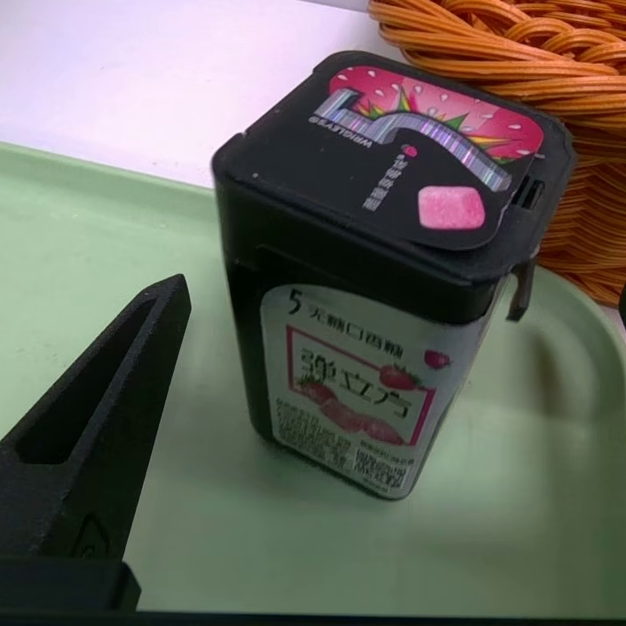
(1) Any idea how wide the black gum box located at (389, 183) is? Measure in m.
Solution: 0.04 meters
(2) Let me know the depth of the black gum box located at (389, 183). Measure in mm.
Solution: 74 millimeters
